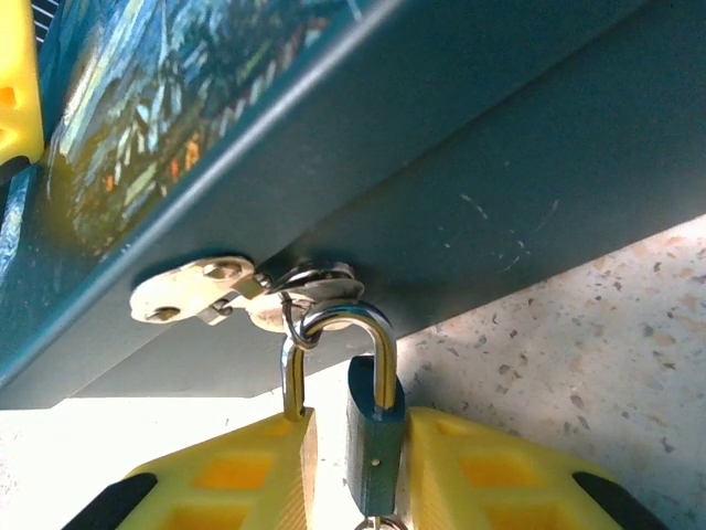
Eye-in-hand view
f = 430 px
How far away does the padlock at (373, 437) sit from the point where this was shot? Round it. 8 cm
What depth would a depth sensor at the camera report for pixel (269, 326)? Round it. 8 cm
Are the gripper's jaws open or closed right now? Partly open, around the padlock.
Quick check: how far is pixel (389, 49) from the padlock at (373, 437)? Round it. 7 cm
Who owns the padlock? The photo can't tell.
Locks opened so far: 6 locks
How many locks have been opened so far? So far, 6 locks have been opened.
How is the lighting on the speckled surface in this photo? It is very bright, with parts of the surface washed out to white.
